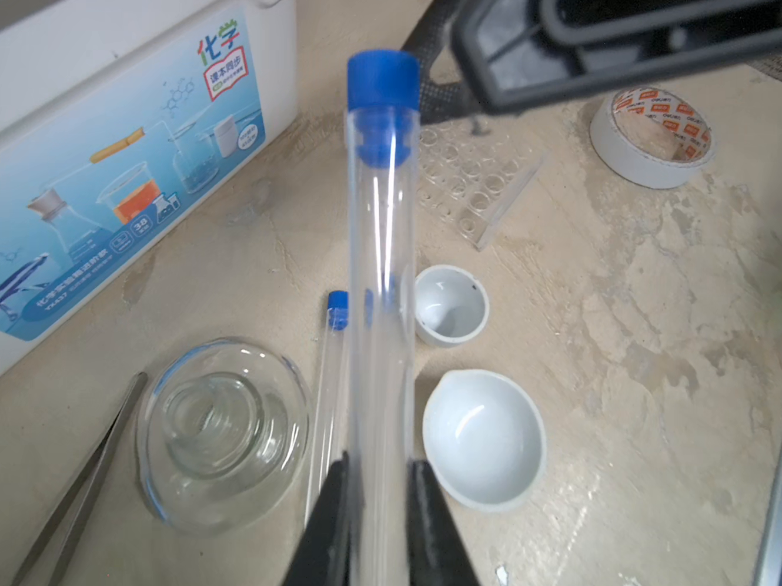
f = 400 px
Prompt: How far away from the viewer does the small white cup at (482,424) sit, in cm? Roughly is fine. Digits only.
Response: 22

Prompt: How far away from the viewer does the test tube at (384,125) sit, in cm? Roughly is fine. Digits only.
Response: 8

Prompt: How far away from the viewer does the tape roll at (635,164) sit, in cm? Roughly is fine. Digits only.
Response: 31

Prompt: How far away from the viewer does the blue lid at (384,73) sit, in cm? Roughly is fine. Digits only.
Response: 8

